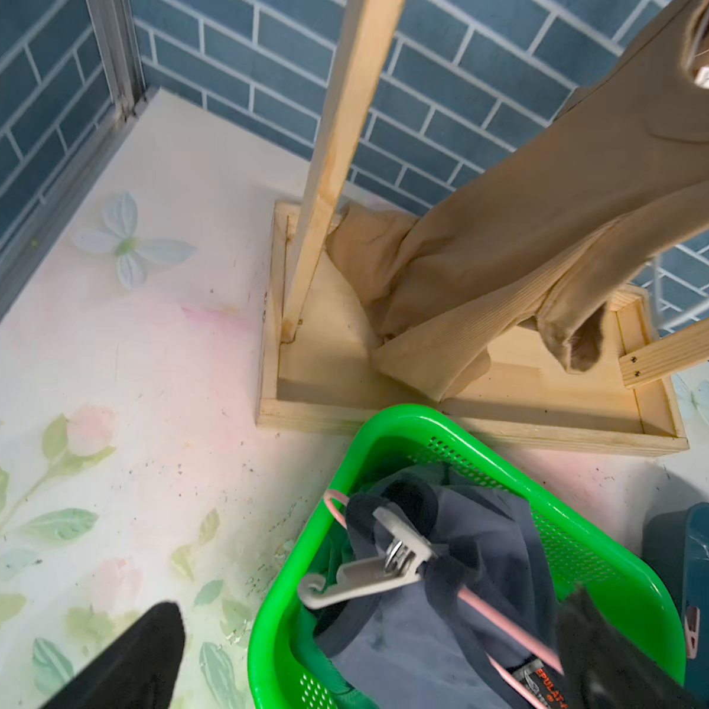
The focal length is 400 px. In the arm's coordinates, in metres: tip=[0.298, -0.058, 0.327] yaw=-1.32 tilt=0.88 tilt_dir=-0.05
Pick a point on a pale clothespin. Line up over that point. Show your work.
Pale clothespin: pixel (377, 568)
Spot straight below the gripper: (250, 557)
Offset right in the picture ≈ 0.042 m
Offset up in the picture ≈ 0.002 m
Picture right, in the arm's axes = (cos(yaw), sin(yaw)) = (cos(-1.32), sin(-1.32)) = (0.248, -0.969)
Picture up, in the arm's axes = (-sin(yaw), cos(yaw)) = (0.969, 0.248)
Move = offset right × picture right + offset up × picture up = 0.042 × (0.248, -0.969) + 0.002 × (0.969, 0.248) = (0.012, -0.040) m
New position = tip + move = (0.298, -0.058) + (0.012, -0.040) = (0.310, -0.098) m
Length of the move = √(0.012² + (-0.040)²) = 0.042 m
Lined up already (within 0.02 m)? 0.042 ≥ 0.02, so no
